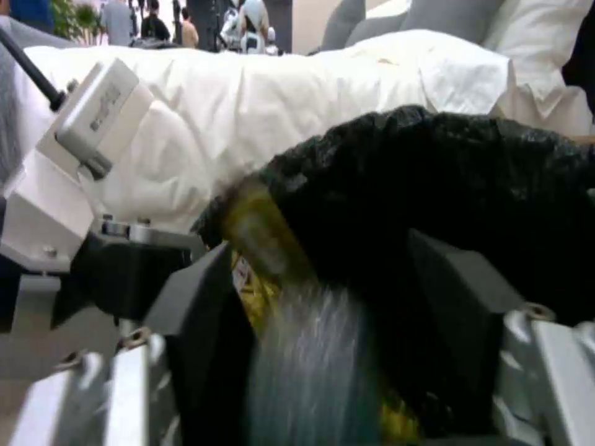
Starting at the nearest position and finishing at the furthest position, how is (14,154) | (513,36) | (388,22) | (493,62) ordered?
(14,154), (493,62), (513,36), (388,22)

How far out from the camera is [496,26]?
881 millimetres

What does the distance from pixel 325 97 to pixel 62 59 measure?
50.3cm

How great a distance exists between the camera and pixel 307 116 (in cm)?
61.7

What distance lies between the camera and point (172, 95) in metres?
0.57

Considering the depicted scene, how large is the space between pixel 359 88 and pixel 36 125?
59.1 cm

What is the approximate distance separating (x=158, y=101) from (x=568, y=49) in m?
1.03

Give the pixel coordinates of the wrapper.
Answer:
(266, 261)

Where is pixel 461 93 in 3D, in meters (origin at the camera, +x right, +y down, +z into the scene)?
(0.329, -0.191, 0.610)

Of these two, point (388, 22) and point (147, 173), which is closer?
point (147, 173)

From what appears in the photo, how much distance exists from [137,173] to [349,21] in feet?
4.56

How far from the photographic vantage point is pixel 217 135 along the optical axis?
58.6 cm

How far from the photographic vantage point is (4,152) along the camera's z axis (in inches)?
18.91

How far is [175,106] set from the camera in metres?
0.57

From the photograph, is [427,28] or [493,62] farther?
[427,28]

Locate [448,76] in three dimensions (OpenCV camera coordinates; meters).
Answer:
(0.316, -0.225, 0.636)

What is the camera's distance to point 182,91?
57.3 centimetres

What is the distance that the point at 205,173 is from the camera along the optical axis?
0.59 metres
